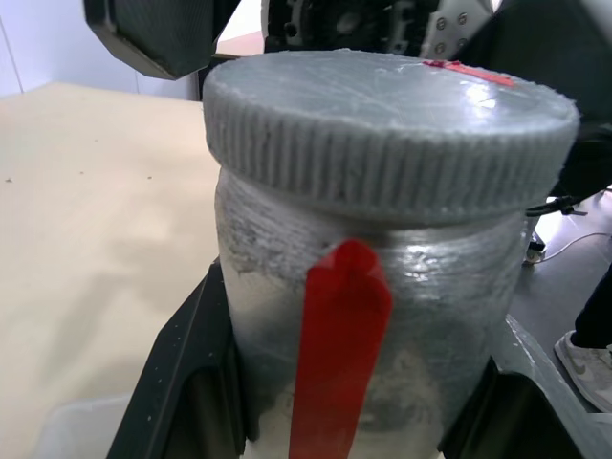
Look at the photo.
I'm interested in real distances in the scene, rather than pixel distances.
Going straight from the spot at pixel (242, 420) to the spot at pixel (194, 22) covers 3.0 inches.
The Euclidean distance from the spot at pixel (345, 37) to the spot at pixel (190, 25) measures 2.2 inches.
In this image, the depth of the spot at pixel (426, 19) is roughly 4.5 inches.
